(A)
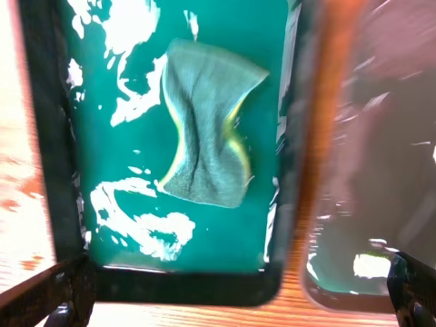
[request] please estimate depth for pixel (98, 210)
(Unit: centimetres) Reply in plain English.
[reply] From where the picture was taken, pixel (98, 210) is about 27.3 centimeters away.
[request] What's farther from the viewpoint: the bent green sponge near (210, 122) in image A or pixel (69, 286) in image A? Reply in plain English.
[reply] Comparing pixel (69, 286) in image A and the bent green sponge near (210, 122) in image A, the more distant object is the bent green sponge near (210, 122) in image A.
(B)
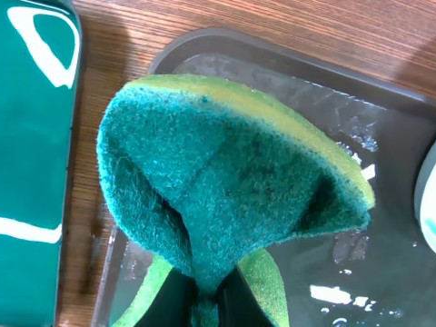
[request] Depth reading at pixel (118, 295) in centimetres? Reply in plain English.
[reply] Pixel (118, 295) appears at a camera distance of 24.8 centimeters.
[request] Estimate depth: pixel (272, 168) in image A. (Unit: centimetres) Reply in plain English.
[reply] Along the camera's viewing axis, pixel (272, 168) in image A is 25.3 centimeters out.
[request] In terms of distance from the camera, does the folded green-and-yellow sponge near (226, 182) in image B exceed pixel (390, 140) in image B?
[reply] No.
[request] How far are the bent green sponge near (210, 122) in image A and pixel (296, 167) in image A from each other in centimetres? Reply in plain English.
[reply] In the real scene, the bent green sponge near (210, 122) in image A and pixel (296, 167) in image A are separated by 8.9 centimeters, point to point.
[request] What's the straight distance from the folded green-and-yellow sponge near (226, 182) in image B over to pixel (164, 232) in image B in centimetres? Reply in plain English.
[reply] A straight line from the folded green-and-yellow sponge near (226, 182) in image B to pixel (164, 232) in image B would be 2.1 centimeters long.
